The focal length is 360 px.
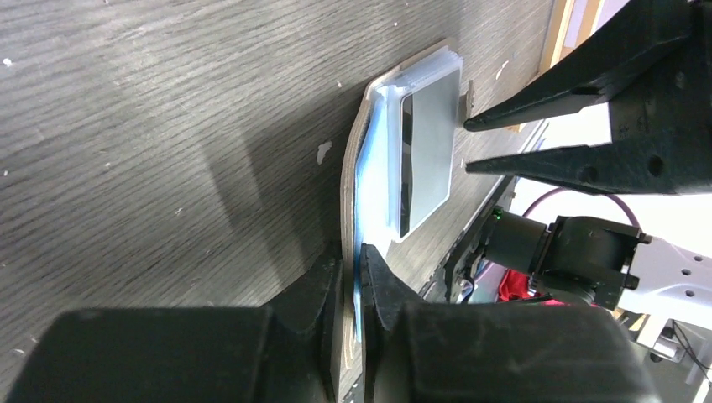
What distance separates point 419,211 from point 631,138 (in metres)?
0.108

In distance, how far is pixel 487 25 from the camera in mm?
252

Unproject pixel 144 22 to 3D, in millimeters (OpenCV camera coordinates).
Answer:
(-48, -41, 81)

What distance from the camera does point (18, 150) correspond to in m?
0.071

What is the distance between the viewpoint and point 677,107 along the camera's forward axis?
0.129m

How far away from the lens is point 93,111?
0.259 ft

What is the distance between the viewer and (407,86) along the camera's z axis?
0.164 metres

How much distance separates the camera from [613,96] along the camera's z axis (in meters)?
0.183

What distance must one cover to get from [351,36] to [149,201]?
9.4cm

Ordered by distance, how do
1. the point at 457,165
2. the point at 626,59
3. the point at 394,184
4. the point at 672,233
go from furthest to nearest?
the point at 672,233 → the point at 457,165 → the point at 394,184 → the point at 626,59

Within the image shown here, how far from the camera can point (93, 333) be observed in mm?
33

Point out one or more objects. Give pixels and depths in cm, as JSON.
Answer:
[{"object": "top sleeve", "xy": [431, 143], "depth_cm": 19.7}]

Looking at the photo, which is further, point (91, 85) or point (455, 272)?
point (455, 272)

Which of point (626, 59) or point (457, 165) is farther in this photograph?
point (457, 165)

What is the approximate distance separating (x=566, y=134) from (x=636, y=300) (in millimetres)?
412

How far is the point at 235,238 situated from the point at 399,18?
11.8 cm

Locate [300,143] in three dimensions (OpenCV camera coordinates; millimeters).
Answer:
(-21, -22, 136)

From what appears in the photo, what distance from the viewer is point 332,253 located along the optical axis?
4.94 inches
